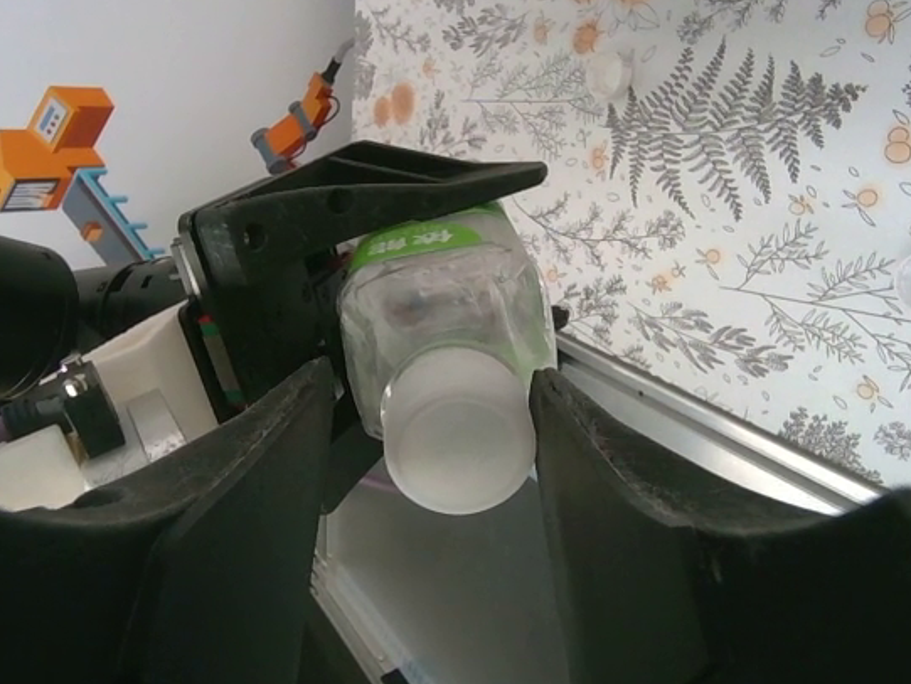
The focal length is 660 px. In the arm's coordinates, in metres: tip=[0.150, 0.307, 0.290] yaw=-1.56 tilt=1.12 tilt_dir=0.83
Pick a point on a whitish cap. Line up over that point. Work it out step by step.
Whitish cap: pixel (460, 437)
Where the gripper would land: (430, 377)
Gap right in the image: about 0.018 m
Gap up in the image: about -0.007 m
Image right, in the arm's axes = (cos(yaw), sin(yaw)) = (cos(-1.56), sin(-1.56)) = (0.011, -1.000)
Image up, in the arm's axes = (-sin(yaw), cos(yaw)) = (1.000, 0.011)
Move = gap right * image right + gap up * image up = 0.018 * (0.011, -1.000) + (-0.007) * (1.000, 0.011) = (-0.007, -0.018) m
Target = tip + move = (0.150, 0.307) + (-0.007, -0.018) = (0.143, 0.289) m
Distance to move = sqrt((-0.007)^2 + (-0.018)^2) = 0.019 m
Lined up before moving (within 0.02 m)? 0.019 < 0.02, so yes
